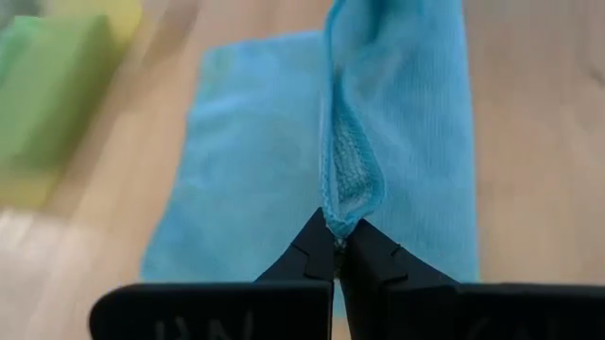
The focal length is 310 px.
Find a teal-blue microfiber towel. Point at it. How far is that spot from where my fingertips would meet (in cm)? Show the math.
Where the fingertips would meet: at (333, 226), depth ≈ 11.0 cm
Teal-blue microfiber towel: at (305, 109), depth ≈ 21.2 cm
Forward = object depth - fingertip depth = 21.2 - 11.0 = 10.2 cm
Right of the fingertips ≈ -1.0 cm
Down from the fingertips ≈ -6.3 cm
Total distance = √(forward² + right² + down²) = √(10.2² + (-1.0)² + (-6.3)²) = 12.0 cm
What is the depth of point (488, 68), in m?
0.189
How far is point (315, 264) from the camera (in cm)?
6.6
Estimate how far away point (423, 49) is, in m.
0.181
